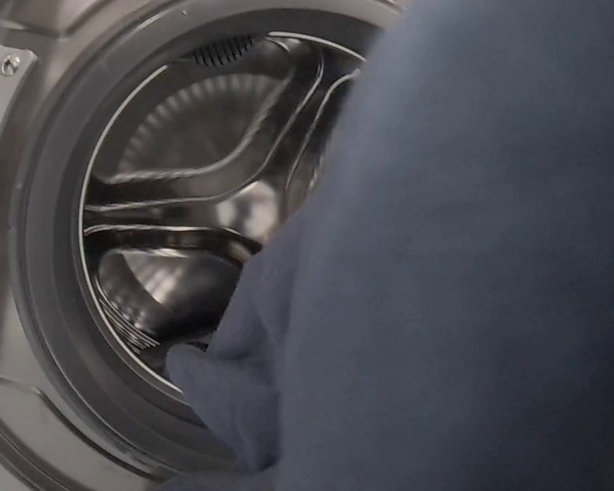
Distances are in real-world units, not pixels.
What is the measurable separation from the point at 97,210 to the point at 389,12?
0.41 meters

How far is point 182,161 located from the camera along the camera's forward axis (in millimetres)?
428

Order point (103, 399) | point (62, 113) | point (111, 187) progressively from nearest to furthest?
point (62, 113), point (103, 399), point (111, 187)

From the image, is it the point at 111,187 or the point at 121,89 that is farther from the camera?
the point at 111,187

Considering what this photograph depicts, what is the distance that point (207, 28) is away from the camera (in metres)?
0.15

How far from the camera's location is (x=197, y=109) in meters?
0.43

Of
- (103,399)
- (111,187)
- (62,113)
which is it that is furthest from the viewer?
(111,187)

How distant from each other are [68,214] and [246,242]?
0.30m

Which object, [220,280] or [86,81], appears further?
[220,280]

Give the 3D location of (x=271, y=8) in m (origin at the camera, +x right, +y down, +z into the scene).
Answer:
(-0.020, -0.117, 0.153)

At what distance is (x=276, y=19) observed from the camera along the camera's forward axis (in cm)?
16.1

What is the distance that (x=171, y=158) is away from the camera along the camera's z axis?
0.43 meters

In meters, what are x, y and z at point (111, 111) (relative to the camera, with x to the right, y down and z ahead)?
(-0.096, -0.065, 0.153)

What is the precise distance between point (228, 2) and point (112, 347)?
0.22m

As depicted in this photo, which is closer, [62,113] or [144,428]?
[62,113]

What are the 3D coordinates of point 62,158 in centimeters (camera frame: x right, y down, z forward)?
(-11.3, -4.1, 14.1)

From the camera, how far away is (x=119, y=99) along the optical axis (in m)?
0.15

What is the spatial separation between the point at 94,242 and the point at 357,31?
1.343 feet

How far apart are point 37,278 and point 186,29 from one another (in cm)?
13.8

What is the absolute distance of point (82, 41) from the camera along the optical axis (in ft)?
0.44

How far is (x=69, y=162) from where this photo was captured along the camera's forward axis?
0.470 feet

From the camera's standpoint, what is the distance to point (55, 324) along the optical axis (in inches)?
6.11

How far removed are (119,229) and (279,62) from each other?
0.31 metres
